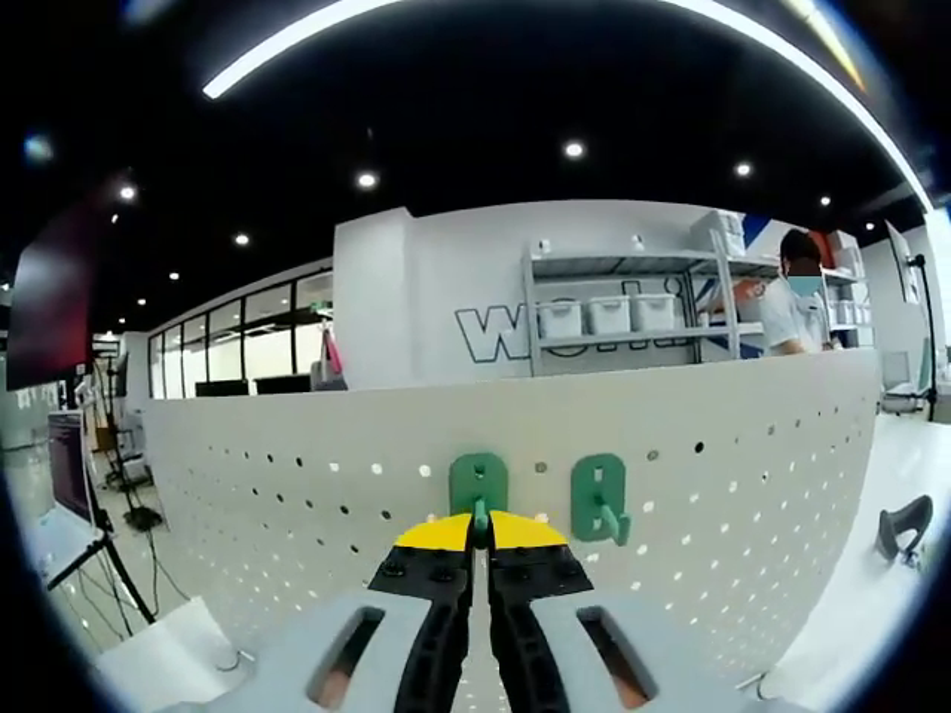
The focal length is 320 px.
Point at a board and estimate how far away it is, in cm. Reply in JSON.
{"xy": [297, 476], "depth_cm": 15.1}
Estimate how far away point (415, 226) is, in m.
2.71
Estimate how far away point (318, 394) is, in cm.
14.6
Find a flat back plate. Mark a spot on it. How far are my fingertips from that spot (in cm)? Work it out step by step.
Where the fingertips would meet: pixel (506, 495), depth ≈ 12.8 cm
Flat back plate: pixel (479, 483), depth ≈ 12.8 cm
Forward = object depth - fingertip depth = 12.8 - 12.8 = 0.0 cm
Right of the fingertips ≈ -1.2 cm
Down from the fingertips ≈ -0.6 cm
Distance = sqrt(forward^2 + right^2 + down^2) = sqrt(0.0^2 + (-1.2)^2 + (-0.6)^2) = 1.3 cm
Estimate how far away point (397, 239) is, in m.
2.46
